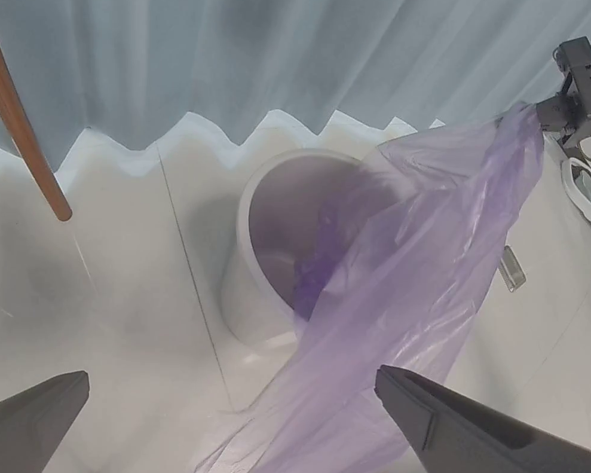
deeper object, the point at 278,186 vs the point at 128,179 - The point at 128,179
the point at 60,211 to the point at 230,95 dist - 36.2 cm
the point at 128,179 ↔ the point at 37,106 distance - 21.4 cm
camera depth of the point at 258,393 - 43.6 cm
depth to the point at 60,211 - 39.6 cm
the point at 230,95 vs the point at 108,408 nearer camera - The point at 108,408
